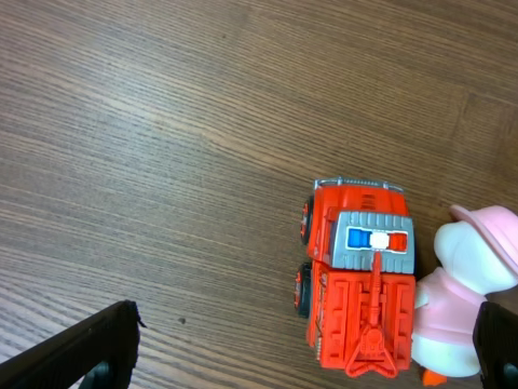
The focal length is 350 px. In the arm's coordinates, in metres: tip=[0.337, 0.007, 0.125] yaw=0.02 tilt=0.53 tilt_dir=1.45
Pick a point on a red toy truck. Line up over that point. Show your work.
Red toy truck: pixel (355, 280)
Where the gripper would land: (291, 260)
Error right in the picture ≈ 0.029 m
Error up in the picture ≈ -0.003 m
Picture right, in the arm's axes = (cos(yaw), sin(yaw)) = (cos(0.02), sin(0.02)) = (1.000, 0.020)
Picture up, in the arm's axes = (-sin(yaw), cos(yaw)) = (-0.020, 1.000)
Move = error right × picture right + error up × picture up = 0.029 × (1.000, 0.020) + (-0.003) × (-0.020, 1.000) = (0.029, -0.002) m
Target = tip + move = (0.337, 0.007) + (0.029, -0.002) = (0.366, 0.005) m
Distance to move = √(0.029² + (-0.002)²) = 0.029 m
Lined up before moving (within 0.02 m)? 0.029 ≥ 0.02, so no
